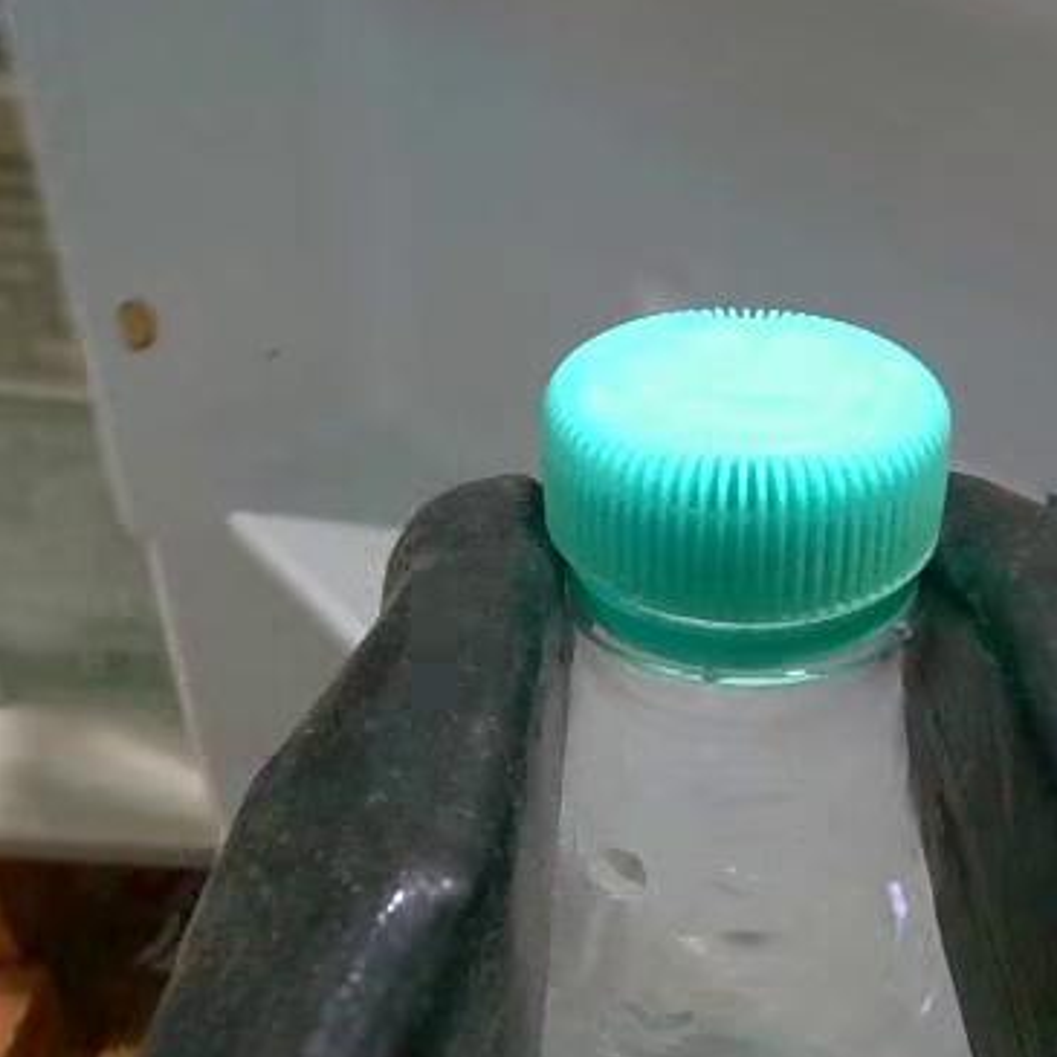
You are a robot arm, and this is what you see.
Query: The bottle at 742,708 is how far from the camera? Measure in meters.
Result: Its depth is about 0.083 meters.
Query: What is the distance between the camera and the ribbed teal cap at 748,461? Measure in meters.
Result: Around 0.073 meters.
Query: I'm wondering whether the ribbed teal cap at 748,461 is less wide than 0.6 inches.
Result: no
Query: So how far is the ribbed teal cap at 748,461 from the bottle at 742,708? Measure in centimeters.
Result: I'd say 2.0 centimeters.
